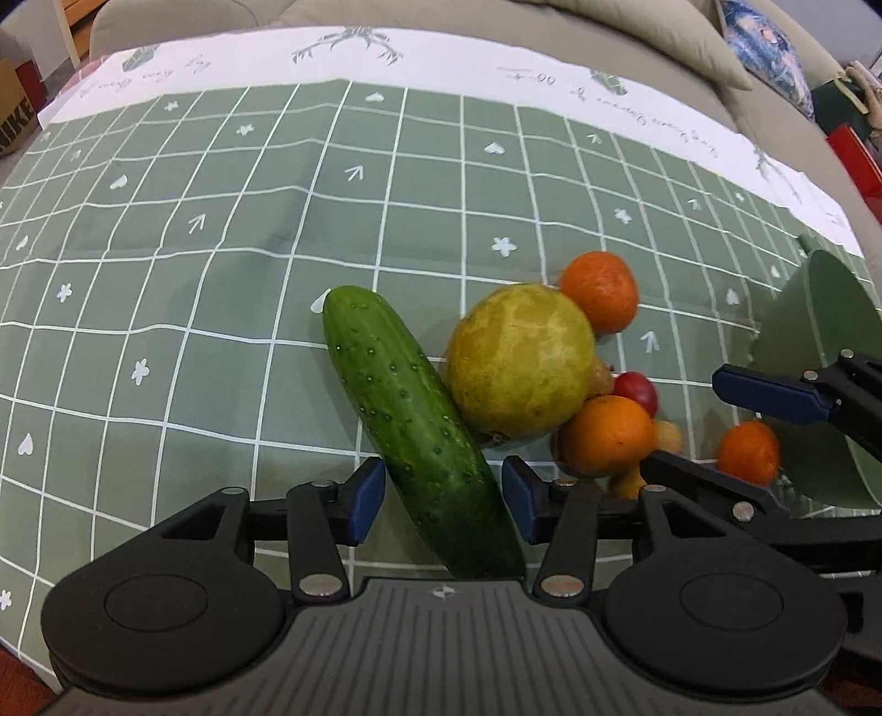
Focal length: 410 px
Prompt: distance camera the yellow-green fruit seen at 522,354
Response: 0.150 metres

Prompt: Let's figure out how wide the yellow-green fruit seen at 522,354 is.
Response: 0.060 metres

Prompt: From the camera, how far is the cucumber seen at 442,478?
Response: 0.150 metres

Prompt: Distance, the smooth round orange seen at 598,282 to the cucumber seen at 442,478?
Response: 0.124 metres

